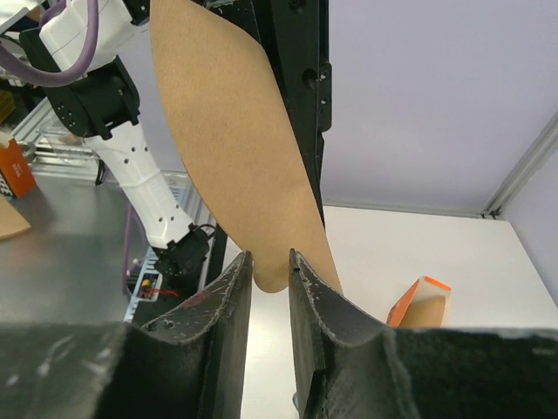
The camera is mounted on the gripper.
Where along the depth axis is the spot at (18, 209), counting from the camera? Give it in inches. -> 29.5 in.
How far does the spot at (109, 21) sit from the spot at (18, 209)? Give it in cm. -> Just about 63.8 cm.
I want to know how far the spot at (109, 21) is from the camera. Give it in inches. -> I'd say 11.9 in.
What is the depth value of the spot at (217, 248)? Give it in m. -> The camera is 0.736 m from the spot at (217, 248).
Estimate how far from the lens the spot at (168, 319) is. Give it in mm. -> Somewhere near 76 mm.
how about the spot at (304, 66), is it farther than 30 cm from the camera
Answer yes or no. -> No
